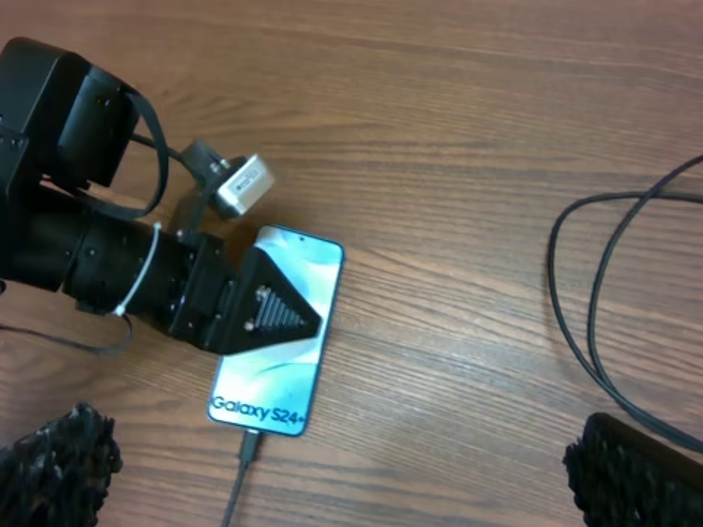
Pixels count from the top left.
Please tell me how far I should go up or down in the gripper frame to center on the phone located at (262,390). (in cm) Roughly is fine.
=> down 17 centimetres
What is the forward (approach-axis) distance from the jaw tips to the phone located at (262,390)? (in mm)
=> 218 millimetres
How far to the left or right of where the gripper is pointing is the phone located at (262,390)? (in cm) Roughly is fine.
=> left 7 centimetres
